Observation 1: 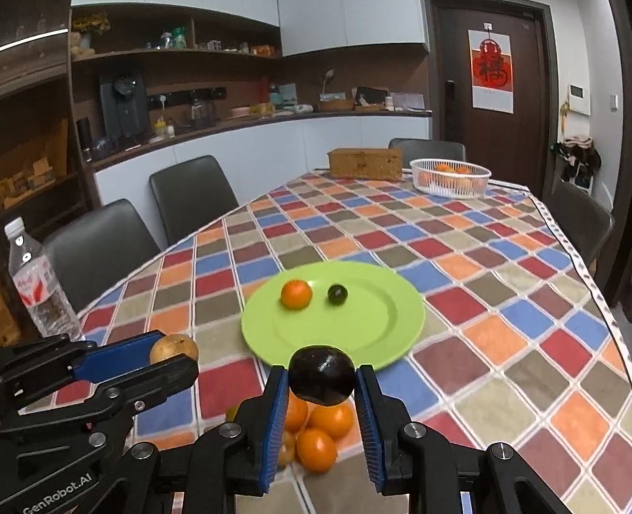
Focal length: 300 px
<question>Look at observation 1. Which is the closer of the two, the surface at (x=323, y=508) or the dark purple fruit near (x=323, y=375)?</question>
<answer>the dark purple fruit near (x=323, y=375)</answer>
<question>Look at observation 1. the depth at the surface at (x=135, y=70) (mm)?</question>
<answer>1142 mm</answer>
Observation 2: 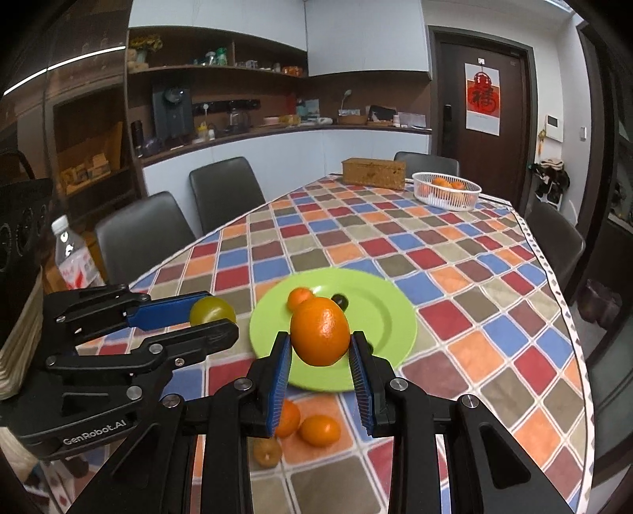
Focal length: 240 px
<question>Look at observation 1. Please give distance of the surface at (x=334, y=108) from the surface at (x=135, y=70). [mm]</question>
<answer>1408 mm</answer>
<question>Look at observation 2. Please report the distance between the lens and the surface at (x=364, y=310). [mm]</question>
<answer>347 mm</answer>
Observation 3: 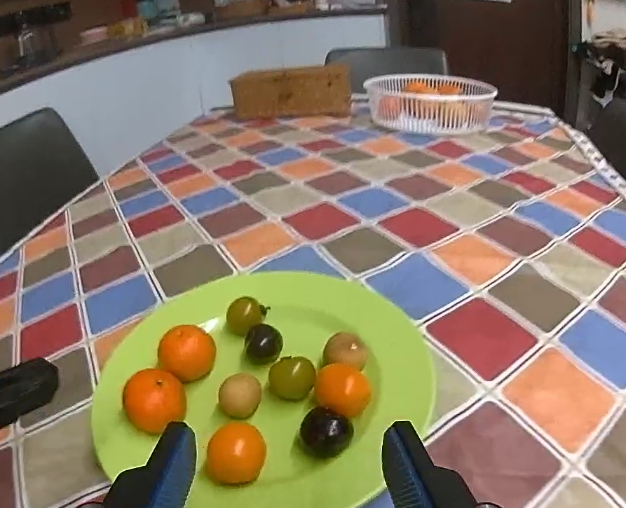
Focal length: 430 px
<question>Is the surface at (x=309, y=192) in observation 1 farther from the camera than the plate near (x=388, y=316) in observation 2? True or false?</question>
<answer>true</answer>
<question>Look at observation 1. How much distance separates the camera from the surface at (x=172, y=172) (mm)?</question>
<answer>1098 mm</answer>
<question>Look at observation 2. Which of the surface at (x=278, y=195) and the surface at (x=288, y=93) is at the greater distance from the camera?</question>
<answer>the surface at (x=288, y=93)</answer>
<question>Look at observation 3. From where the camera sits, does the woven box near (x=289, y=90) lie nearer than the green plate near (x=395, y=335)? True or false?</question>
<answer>false</answer>
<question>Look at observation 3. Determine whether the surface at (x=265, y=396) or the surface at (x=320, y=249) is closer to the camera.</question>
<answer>the surface at (x=265, y=396)</answer>
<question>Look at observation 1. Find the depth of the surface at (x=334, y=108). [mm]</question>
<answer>2042 mm</answer>
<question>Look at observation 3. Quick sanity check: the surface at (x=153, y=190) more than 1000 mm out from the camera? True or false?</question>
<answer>false</answer>
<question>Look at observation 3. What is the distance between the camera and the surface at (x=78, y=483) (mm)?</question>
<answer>212 mm</answer>
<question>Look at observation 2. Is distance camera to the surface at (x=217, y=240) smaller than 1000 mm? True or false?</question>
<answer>true</answer>
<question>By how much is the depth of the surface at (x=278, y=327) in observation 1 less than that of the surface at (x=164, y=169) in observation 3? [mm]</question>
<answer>349 mm</answer>
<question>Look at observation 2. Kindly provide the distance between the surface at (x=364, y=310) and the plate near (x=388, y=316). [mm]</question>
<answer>37 mm</answer>
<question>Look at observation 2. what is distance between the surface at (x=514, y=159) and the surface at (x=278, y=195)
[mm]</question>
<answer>2138 mm</answer>
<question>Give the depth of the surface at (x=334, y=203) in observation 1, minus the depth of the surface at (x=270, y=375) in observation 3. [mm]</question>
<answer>532 mm</answer>
